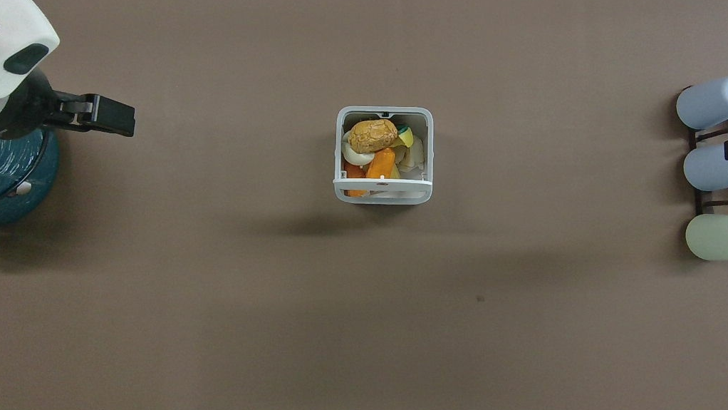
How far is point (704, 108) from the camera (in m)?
0.816
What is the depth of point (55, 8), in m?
0.926
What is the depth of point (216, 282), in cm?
85.0
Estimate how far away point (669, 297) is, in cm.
85.4
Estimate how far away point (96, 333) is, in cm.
82.2
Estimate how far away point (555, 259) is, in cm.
86.0
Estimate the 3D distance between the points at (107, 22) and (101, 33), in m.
0.026
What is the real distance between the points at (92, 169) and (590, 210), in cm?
89.3
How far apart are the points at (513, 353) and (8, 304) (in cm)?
86.8
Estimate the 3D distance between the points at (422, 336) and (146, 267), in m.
0.494
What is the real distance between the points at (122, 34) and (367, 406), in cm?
79.9
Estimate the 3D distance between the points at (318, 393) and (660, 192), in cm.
69.7
